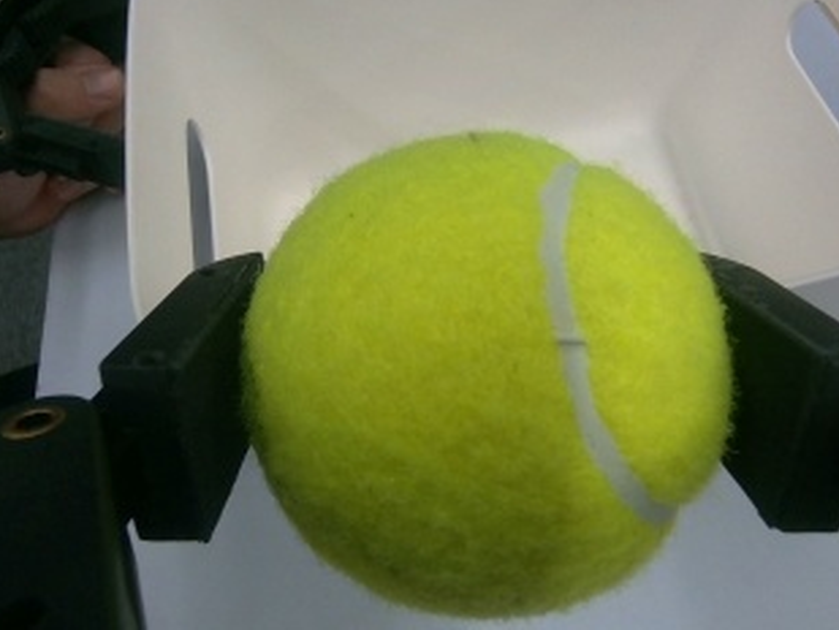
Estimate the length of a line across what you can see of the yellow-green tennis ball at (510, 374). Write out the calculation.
Physical size ≈ 6.5 cm
Edge pixels: (251, 374), (729, 374)
Apparent size = 729 - 251 = 478 px
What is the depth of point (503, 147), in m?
0.08
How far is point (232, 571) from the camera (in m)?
0.26
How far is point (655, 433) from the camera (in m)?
0.07
